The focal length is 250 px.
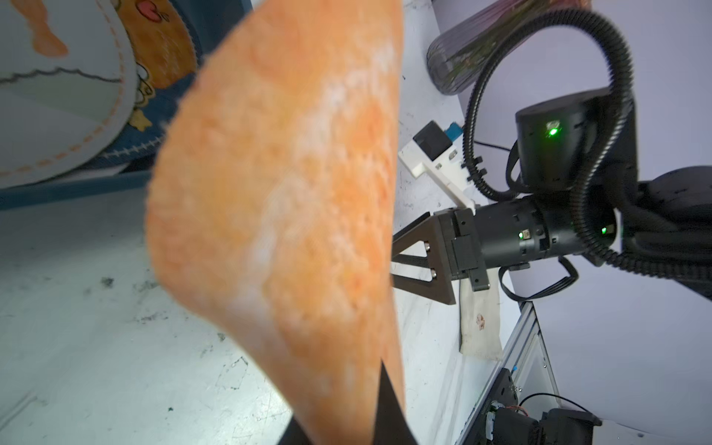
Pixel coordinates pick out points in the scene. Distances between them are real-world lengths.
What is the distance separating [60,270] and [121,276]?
2.8 centimetres

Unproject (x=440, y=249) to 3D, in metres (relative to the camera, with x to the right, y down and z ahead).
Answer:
(0.073, 0.023, 0.206)

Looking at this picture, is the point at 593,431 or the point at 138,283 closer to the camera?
the point at 138,283

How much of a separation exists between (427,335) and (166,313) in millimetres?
310

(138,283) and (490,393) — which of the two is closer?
(138,283)

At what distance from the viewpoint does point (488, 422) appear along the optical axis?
0.40 meters

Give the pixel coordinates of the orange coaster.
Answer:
(277, 212)

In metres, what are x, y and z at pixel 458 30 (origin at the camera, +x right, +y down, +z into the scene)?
(0.186, -0.306, 0.432)

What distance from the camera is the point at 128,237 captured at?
0.17m

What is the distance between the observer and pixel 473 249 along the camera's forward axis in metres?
0.20

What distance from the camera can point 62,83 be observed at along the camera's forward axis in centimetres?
15.0

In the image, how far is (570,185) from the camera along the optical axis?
0.614 feet

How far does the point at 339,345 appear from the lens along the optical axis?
0.205ft

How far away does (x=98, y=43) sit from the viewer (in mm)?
164

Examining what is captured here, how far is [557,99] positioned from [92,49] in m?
0.33

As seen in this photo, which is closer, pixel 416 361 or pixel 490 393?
pixel 416 361

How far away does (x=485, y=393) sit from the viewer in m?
0.42

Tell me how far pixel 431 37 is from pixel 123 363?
62.5 cm
